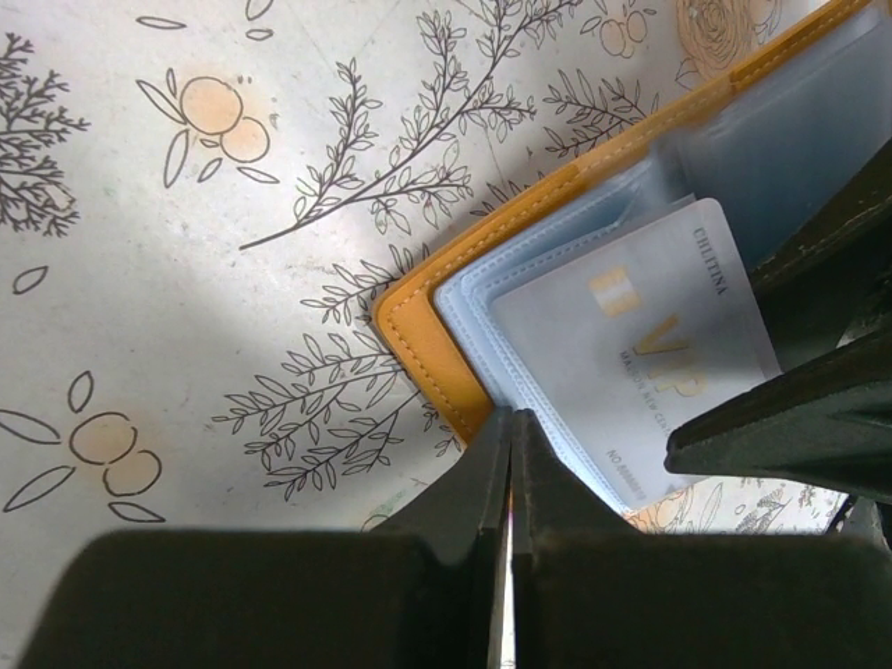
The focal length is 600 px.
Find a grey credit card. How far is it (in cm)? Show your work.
Pixel: (634, 333)
Opposite edges: (555, 411), (756, 307)
Size in the image = √((756 − 555)² + (411 − 307)²) = 226 px
True size ≈ 5.4 cm
Distance = focal length × true size / size in the image = 600 × 5.4 / 226 = 14.3 cm
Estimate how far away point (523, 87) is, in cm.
14.5
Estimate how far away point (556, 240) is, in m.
0.140
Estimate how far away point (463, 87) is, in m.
0.135
